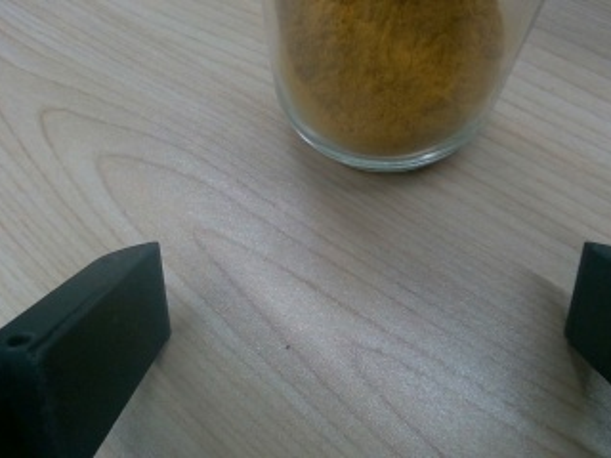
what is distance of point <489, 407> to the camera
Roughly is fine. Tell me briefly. The camera is 8 cm from point <489, 407>.
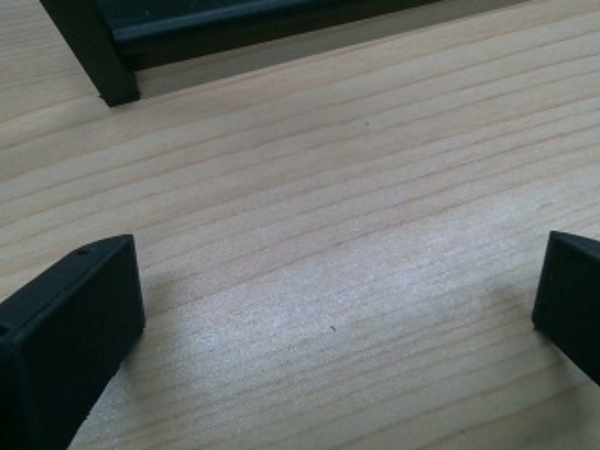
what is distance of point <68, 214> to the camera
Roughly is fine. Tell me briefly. The camera is 9 cm from point <68, 214>.
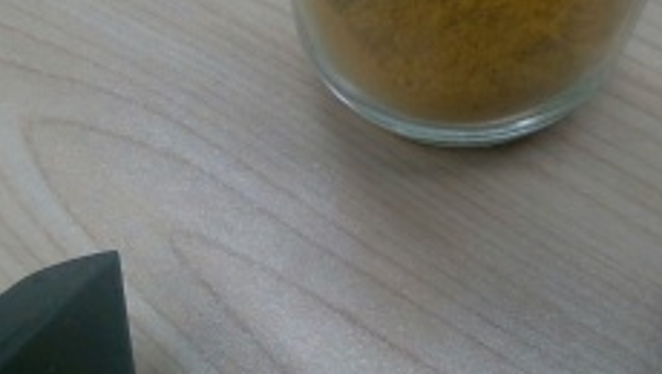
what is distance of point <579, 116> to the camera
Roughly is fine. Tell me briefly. The camera is 10 cm from point <579, 116>.
